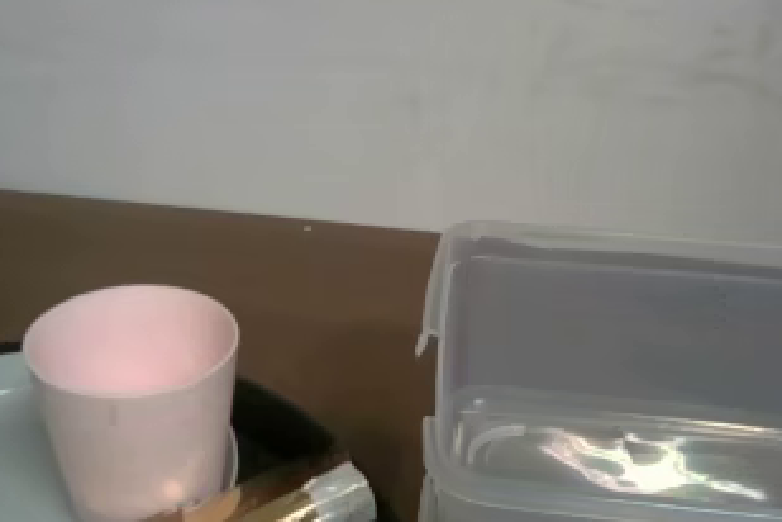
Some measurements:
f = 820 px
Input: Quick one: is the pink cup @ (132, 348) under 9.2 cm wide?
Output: yes
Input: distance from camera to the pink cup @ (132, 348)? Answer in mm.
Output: 333 mm
